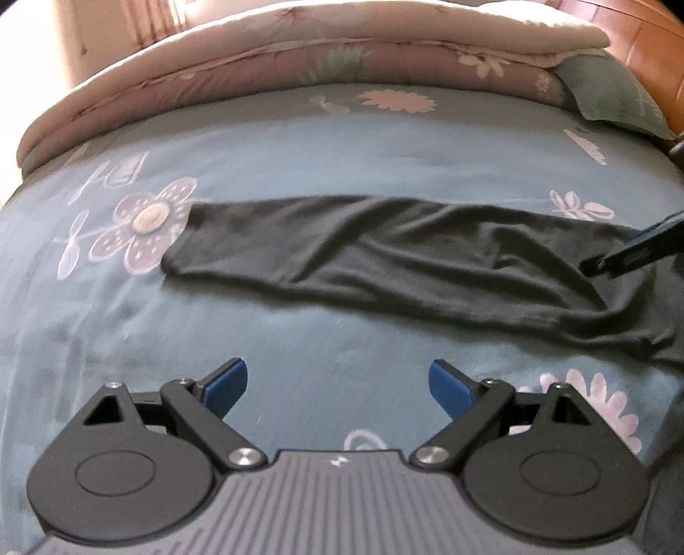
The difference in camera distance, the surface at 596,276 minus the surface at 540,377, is four centimetres.
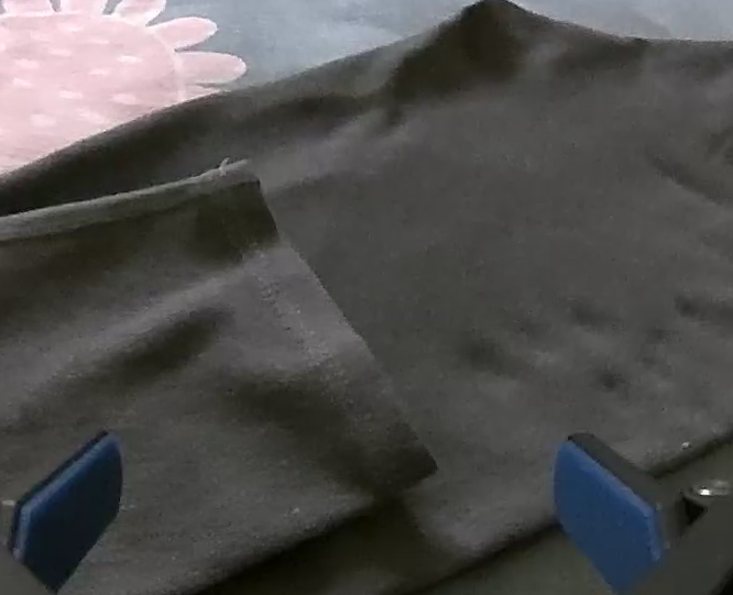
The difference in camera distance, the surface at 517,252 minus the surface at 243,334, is six centimetres.
